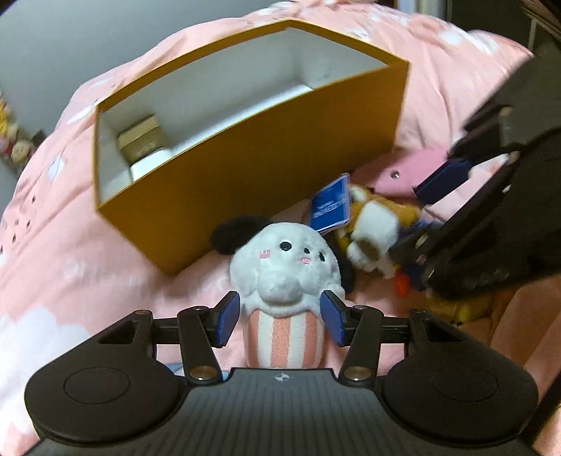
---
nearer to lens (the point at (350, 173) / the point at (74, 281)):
point at (74, 281)
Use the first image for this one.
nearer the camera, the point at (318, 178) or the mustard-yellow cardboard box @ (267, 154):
mustard-yellow cardboard box @ (267, 154)
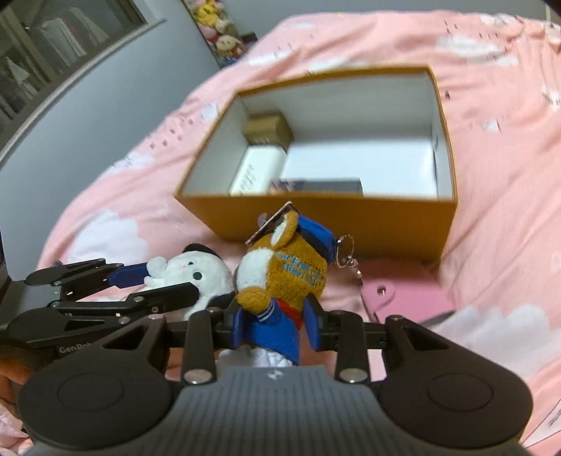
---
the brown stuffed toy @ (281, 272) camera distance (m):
0.131
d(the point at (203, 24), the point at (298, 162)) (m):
1.916
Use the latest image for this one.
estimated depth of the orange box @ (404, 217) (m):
0.203
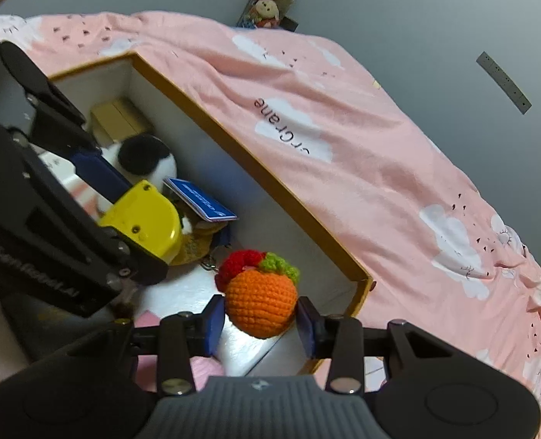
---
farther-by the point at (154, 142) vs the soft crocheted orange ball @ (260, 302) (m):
0.078
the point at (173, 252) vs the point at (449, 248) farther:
point at (449, 248)
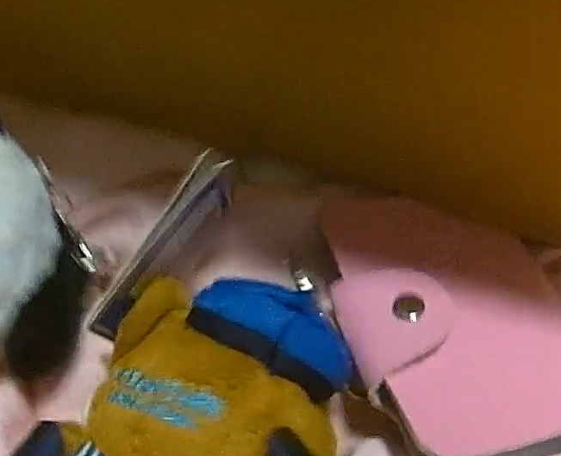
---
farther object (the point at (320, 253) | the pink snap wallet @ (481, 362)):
point at (320, 253)
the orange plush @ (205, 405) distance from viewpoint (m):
0.151
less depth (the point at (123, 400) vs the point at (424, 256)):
point at (123, 400)
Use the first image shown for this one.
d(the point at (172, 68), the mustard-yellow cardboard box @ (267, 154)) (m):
0.211
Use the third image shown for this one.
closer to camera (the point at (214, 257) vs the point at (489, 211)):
point at (214, 257)
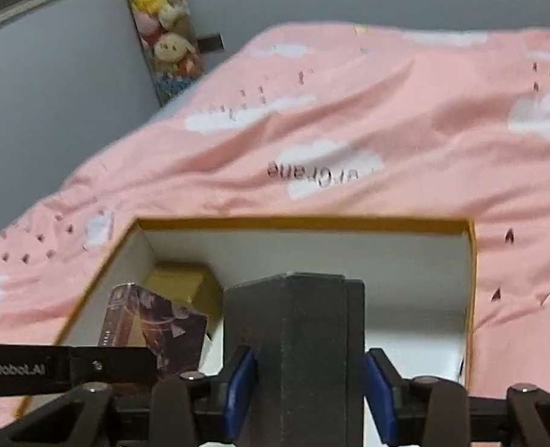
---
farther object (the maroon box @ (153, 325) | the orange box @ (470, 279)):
orange box
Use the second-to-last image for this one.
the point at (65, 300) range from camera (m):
0.183
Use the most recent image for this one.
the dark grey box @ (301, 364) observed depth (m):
0.126
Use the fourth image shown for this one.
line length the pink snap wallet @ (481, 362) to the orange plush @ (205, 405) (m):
0.080
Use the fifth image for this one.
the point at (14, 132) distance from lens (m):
1.423
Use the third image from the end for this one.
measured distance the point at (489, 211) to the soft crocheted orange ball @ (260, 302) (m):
0.979
